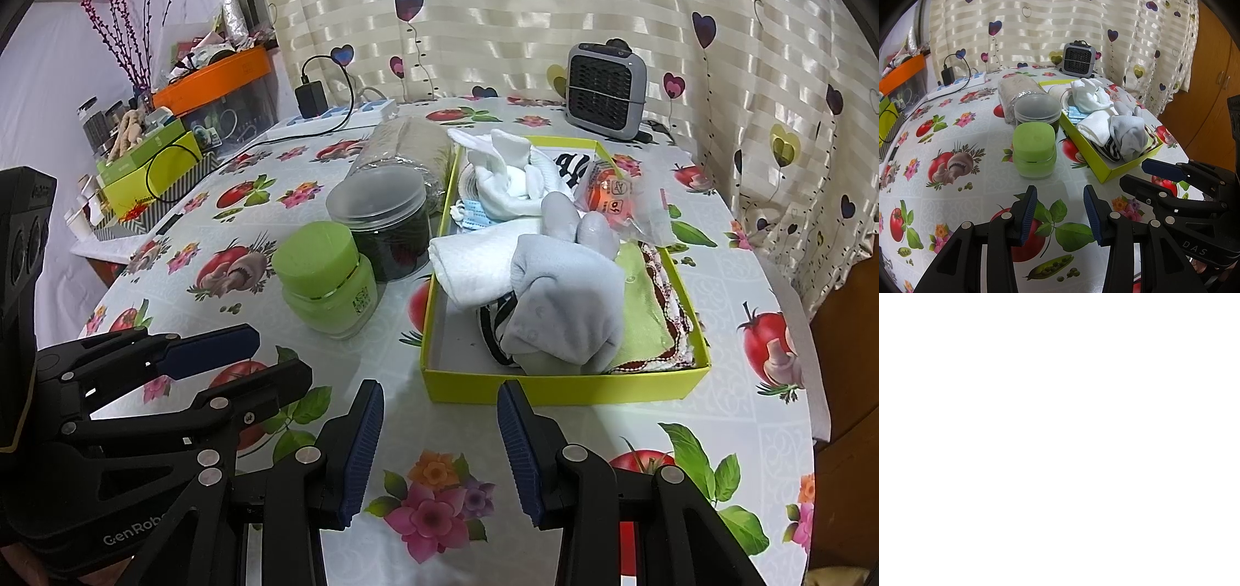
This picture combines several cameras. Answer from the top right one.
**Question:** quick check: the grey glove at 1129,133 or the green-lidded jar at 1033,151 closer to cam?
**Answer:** green-lidded jar

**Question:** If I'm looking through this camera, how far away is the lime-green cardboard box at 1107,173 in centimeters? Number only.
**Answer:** 16.6

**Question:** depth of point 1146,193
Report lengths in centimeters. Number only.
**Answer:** 9.4

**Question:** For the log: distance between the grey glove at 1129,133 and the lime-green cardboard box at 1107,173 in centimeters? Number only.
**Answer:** 6.6

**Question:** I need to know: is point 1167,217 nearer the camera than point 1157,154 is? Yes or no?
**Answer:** yes

